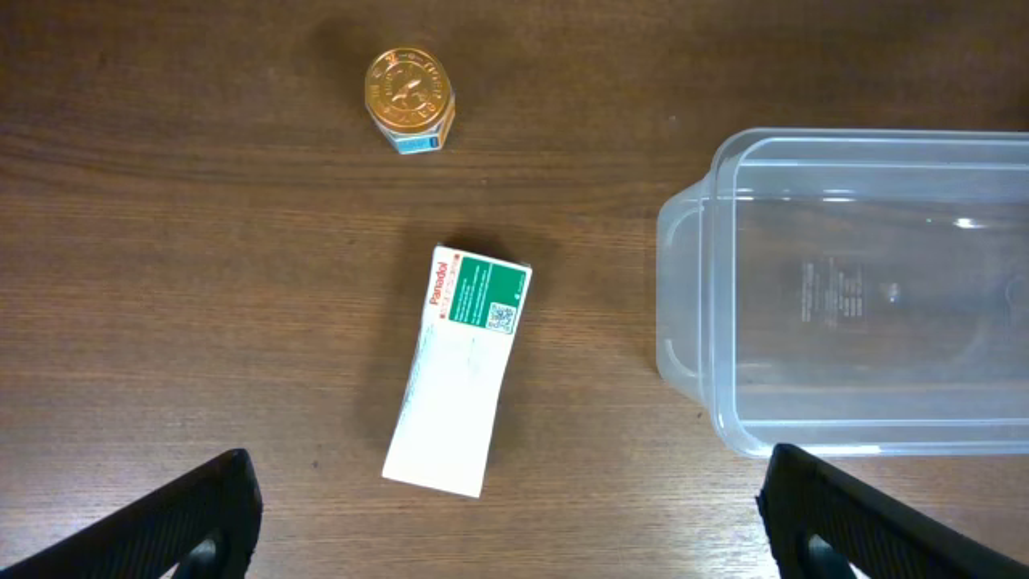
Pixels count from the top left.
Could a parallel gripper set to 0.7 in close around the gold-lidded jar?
No
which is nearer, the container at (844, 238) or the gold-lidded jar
The gold-lidded jar
